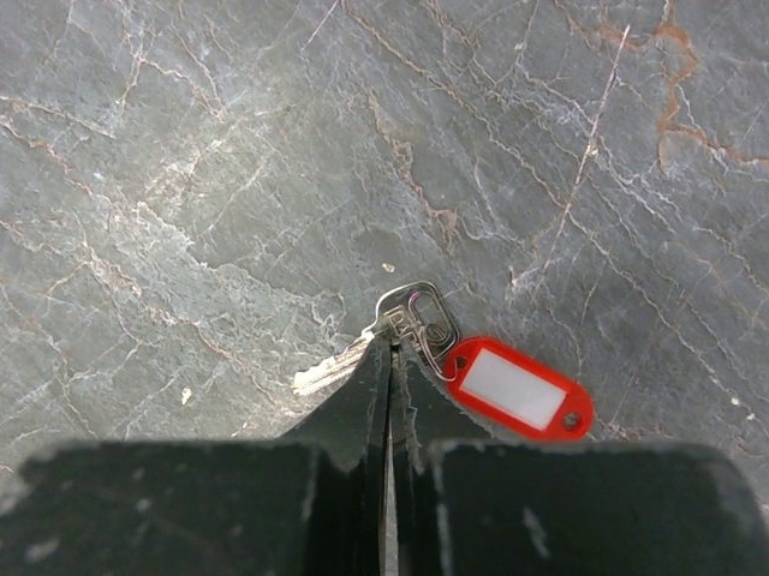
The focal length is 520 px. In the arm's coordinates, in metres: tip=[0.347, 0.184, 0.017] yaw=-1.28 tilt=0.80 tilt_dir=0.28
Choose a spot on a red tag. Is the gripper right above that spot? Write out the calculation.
Red tag: at (506, 387)
Spot straight below the gripper: (390, 342)
Gap right in the image ~ 0.035 m
Gap up in the image ~ -0.013 m
Image right, in the arm's axes = (cos(yaw), sin(yaw)) = (cos(-1.28), sin(-1.28)) = (0.287, -0.958)
Image up, in the arm's axes = (-sin(yaw), cos(yaw)) = (0.958, 0.287)
Move = gap right * image right + gap up * image up = 0.035 * (0.287, -0.958) + (-0.013) * (0.958, 0.287) = (-0.002, -0.037) m
Target = tip + move = (0.347, 0.184) + (-0.002, -0.037) = (0.345, 0.147) m
Distance to move = sqrt((-0.002)**2 + (-0.037)**2) = 0.037 m
Lined up (within 0.02 m)? 0.037 >= 0.02, so no
